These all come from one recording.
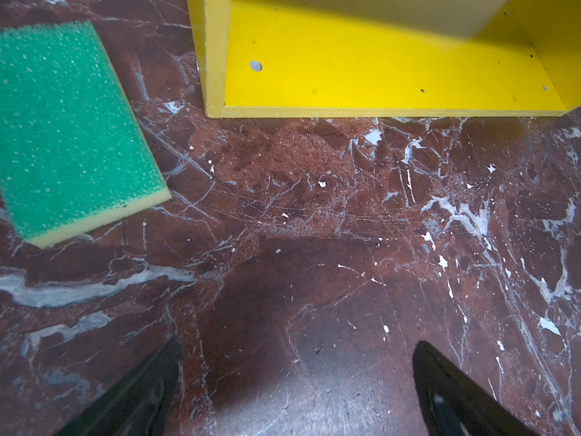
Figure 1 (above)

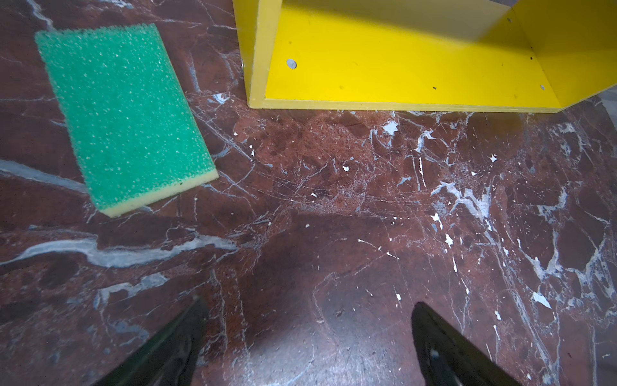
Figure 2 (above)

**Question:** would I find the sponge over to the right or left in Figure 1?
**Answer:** Left

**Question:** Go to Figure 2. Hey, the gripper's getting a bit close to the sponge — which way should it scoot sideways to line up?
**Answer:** Left

